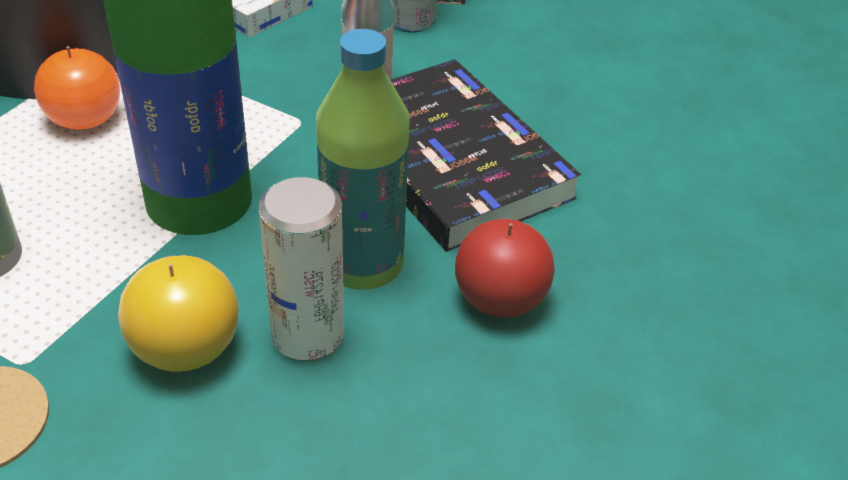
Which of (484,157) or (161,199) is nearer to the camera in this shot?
(161,199)

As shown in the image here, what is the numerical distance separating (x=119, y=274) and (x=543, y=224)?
343 mm

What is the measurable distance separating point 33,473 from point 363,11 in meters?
0.46

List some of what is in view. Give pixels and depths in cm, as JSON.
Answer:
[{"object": "bottle", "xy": [366, 160], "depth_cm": 67.6}, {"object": "book", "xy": [474, 156], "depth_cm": 84.4}]

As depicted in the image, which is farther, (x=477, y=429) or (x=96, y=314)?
(x=96, y=314)

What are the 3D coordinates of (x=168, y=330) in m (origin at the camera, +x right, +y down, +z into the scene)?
(-0.168, 0.059, 0.651)

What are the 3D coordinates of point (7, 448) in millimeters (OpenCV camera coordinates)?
(-270, 135, 644)

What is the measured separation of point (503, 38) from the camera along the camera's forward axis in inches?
40.56

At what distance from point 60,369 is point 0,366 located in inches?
1.59

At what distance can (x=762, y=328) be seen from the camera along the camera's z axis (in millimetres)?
754

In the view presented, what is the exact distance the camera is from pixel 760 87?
98.6cm

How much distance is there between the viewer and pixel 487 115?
0.89 m

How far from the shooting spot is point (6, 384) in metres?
0.68

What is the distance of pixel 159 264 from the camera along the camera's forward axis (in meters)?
0.67

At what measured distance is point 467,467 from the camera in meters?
0.65

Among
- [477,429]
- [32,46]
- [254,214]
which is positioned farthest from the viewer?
[32,46]

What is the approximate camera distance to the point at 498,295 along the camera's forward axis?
0.71 metres

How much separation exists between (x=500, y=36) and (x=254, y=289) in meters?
0.42
